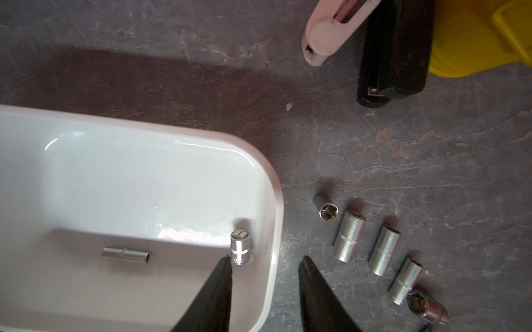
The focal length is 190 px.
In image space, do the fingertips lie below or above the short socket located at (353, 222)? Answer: The fingertips appear below the short socket located at (353, 222) in the photo.
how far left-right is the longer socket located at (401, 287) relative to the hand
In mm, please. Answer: It comes to 151 mm to the right.
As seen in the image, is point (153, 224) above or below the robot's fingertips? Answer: In the image, point (153, 224) is above the robot's fingertips.
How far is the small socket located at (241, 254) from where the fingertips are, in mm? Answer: About 108 mm.
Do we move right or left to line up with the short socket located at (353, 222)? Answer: Pretty sure it's right.
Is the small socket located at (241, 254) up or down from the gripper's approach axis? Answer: To aim directly at the small socket located at (241, 254), the end effector must shift, in its own frame, down.
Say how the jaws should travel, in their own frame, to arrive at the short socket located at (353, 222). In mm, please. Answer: Go 89 mm to the right, 42 mm down and 79 mm forward.
